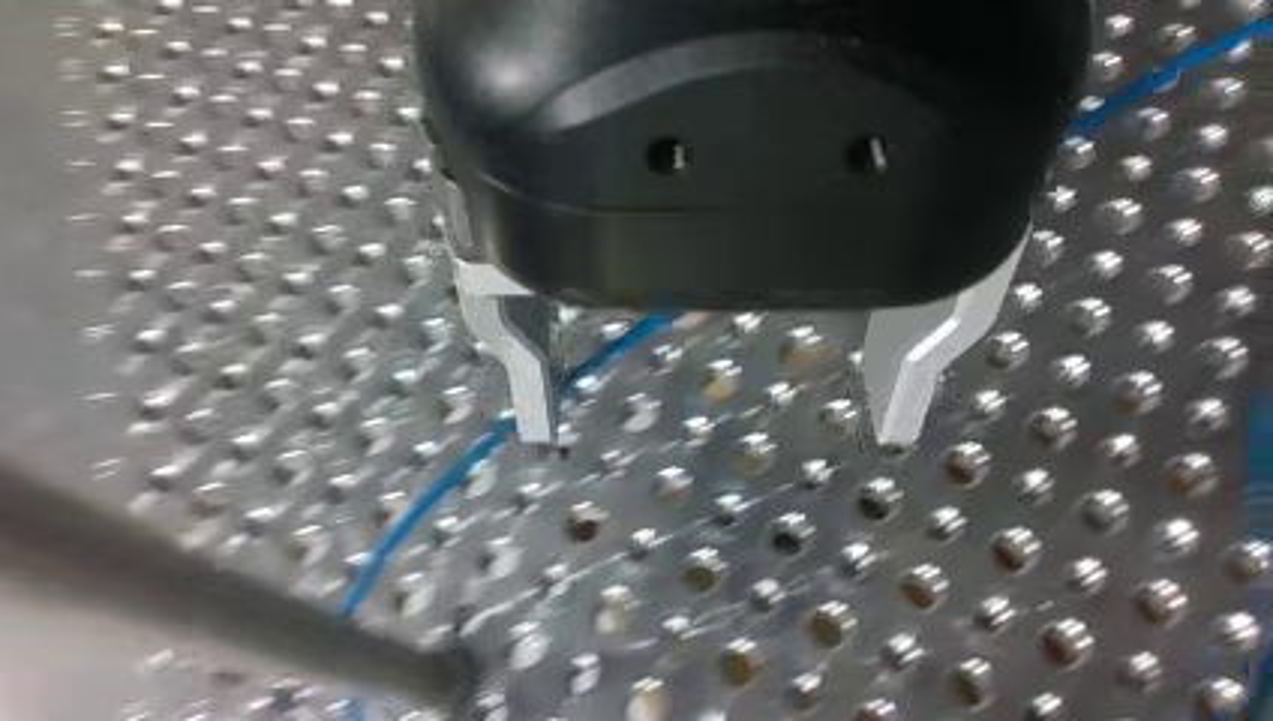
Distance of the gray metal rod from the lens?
0.08m
